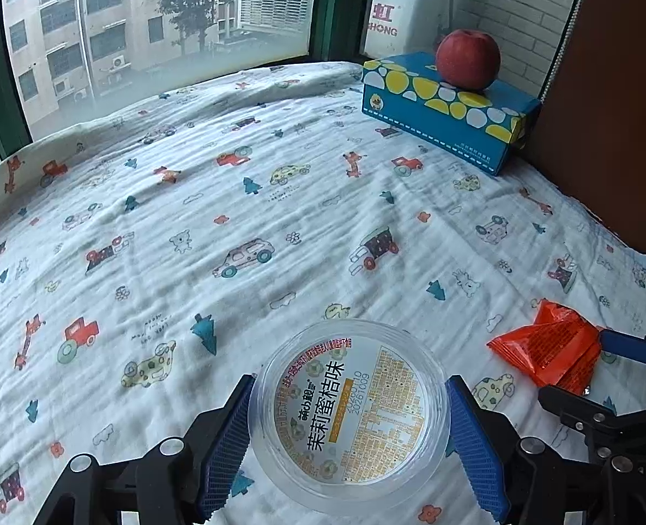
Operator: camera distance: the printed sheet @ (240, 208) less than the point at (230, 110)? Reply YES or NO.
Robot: YES.
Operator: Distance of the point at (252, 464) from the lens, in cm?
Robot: Approximately 16.5 cm.
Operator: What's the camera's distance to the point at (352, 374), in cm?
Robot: Approximately 11.2 cm.
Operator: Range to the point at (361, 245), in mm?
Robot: Approximately 279 mm.
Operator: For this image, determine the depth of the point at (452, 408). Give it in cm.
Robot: Approximately 9.9 cm.
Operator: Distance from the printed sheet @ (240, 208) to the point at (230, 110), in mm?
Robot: Approximately 239 mm.
